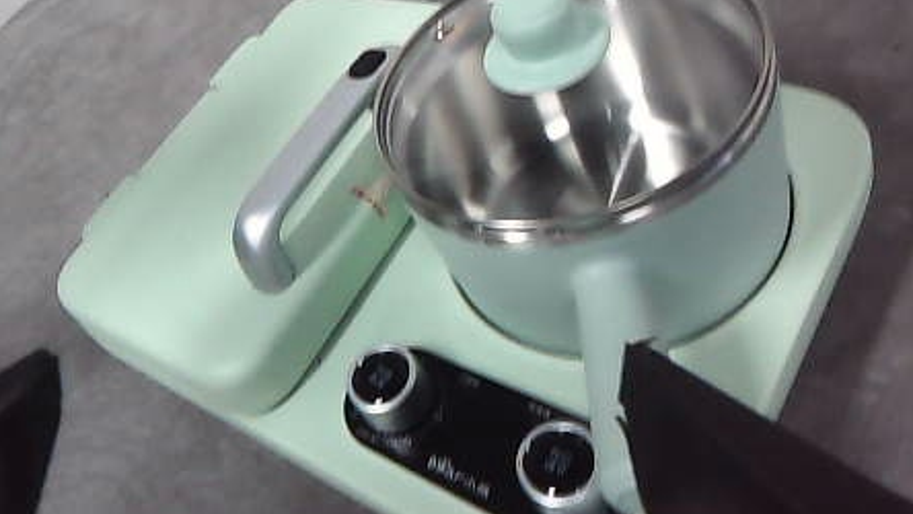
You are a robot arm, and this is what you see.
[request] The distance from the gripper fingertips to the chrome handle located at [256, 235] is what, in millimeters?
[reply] Around 301 millimeters
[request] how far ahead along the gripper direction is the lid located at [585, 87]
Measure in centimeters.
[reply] Around 25 centimeters
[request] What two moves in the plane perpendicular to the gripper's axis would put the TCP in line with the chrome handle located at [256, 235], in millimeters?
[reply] Left: 38 millimeters, then down: 114 millimeters
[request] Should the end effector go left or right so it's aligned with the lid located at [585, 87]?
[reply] Right
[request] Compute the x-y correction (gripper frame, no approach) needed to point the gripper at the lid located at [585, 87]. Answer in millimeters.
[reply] Right: 98 millimeters, then down: 37 millimeters
